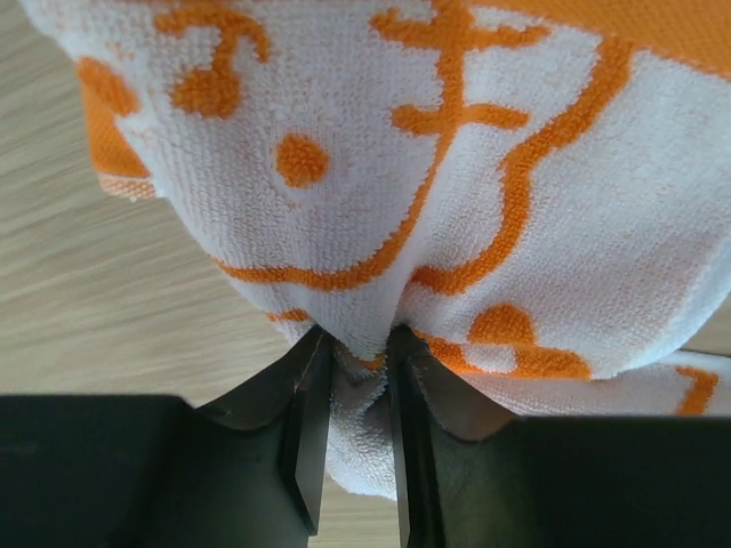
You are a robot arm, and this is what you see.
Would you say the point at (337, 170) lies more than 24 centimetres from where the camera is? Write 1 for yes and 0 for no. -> 0
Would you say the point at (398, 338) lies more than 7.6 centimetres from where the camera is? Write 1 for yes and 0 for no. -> 1
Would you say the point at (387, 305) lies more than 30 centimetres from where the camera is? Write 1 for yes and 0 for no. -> 0
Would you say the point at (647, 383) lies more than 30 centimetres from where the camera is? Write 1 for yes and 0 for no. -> 0
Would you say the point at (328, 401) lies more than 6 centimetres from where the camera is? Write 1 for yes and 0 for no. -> 1
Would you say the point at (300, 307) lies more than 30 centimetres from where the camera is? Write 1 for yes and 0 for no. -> 0
